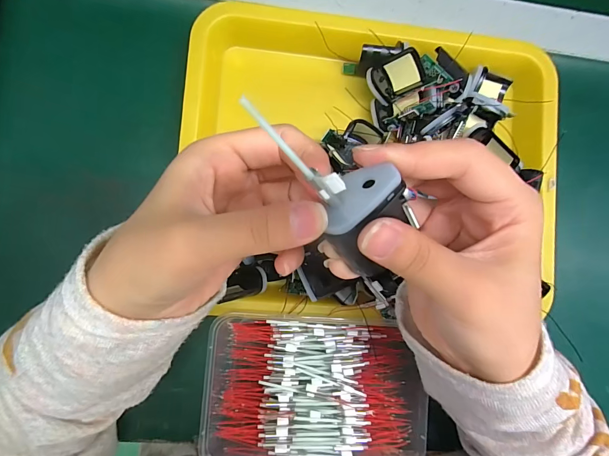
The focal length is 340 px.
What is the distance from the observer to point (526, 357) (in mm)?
144

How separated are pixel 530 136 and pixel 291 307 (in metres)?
0.274

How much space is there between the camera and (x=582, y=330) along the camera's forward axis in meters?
0.377

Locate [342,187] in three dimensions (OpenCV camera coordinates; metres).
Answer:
(0.013, -0.014, 0.120)

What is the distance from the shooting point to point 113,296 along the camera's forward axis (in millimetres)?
137

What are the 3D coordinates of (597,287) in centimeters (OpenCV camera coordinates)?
(31.2, 6.3, 36.5)

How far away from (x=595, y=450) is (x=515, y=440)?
2.67 inches

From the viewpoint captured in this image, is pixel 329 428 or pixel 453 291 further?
pixel 329 428

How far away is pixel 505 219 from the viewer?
134 millimetres

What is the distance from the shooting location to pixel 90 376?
15.5 centimetres

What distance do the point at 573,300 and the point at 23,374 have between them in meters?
0.493

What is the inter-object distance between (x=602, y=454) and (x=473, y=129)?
23.6 cm

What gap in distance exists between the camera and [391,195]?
0.405 feet

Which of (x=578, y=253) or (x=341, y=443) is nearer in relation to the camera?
(x=341, y=443)

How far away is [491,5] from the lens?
34.8 cm

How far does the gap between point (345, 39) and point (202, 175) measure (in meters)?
0.227

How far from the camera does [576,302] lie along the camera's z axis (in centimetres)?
38.5

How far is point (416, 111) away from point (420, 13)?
13.3 centimetres

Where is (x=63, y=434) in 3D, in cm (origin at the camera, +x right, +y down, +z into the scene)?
(-12.8, 11.0, 18.4)

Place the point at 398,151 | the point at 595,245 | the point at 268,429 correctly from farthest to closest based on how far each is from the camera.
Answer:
the point at 595,245 > the point at 268,429 > the point at 398,151

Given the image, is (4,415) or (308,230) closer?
(308,230)

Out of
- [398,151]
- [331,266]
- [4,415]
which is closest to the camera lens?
[398,151]

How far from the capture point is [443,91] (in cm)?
29.8
